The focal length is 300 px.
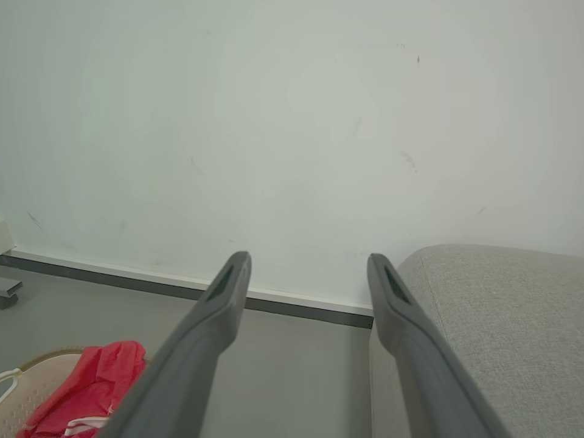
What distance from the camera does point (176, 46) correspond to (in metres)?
0.559

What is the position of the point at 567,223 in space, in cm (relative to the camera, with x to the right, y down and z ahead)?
(53.9, 0.6, 53.3)

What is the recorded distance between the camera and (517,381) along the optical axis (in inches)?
9.17

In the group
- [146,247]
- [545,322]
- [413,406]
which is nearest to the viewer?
[413,406]

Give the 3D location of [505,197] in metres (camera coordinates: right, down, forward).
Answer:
(0.407, -0.043, 0.540)

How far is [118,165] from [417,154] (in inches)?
24.71

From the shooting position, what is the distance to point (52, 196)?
0.761 metres

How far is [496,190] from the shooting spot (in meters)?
0.540

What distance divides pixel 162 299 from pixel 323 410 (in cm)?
50.9

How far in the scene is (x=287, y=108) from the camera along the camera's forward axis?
1.846 ft

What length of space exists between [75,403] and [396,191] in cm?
64.2

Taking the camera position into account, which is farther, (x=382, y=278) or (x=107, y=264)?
(x=107, y=264)

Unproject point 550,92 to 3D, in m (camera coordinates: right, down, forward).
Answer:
(0.420, -0.209, 0.459)

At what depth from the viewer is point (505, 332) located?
27.9 cm

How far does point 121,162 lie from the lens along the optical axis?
26.80 inches

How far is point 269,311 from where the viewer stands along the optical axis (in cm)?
77.6

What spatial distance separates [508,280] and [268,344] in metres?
0.519

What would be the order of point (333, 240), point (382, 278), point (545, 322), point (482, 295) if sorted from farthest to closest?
point (333, 240)
point (482, 295)
point (545, 322)
point (382, 278)

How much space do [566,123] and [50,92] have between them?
983 millimetres

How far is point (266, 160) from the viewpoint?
0.612m

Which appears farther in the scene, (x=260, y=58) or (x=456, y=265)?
(x=260, y=58)

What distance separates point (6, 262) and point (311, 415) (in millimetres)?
963

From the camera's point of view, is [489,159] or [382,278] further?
[489,159]
